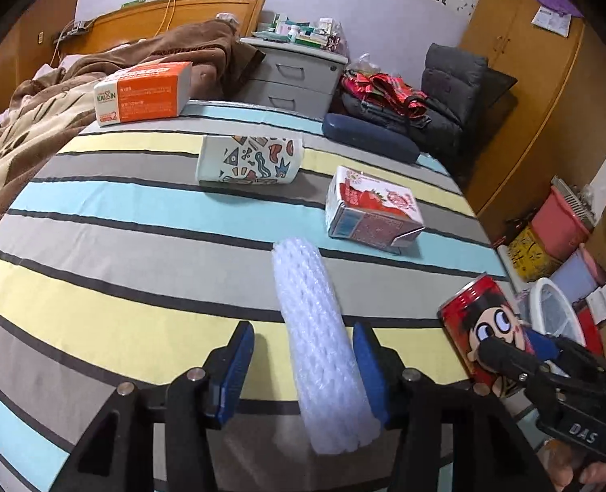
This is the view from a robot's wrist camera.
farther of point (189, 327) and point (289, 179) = Point (289, 179).
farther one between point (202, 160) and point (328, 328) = Point (202, 160).
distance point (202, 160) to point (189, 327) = 11.4 centimetres.
